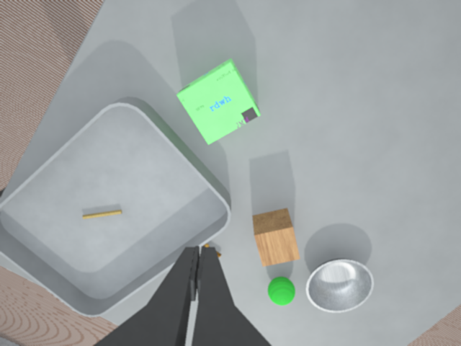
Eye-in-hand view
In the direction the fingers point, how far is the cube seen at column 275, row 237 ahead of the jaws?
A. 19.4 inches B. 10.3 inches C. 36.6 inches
B
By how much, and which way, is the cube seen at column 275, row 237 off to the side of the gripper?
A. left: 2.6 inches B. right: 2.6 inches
B
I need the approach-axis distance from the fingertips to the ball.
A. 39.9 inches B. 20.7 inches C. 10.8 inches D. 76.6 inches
C
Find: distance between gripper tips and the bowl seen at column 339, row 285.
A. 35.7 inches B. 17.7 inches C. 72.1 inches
B
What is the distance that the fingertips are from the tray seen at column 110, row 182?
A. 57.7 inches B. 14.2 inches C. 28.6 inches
B
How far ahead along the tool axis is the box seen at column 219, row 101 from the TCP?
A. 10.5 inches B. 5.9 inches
A
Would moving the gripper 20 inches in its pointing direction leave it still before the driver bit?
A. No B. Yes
A
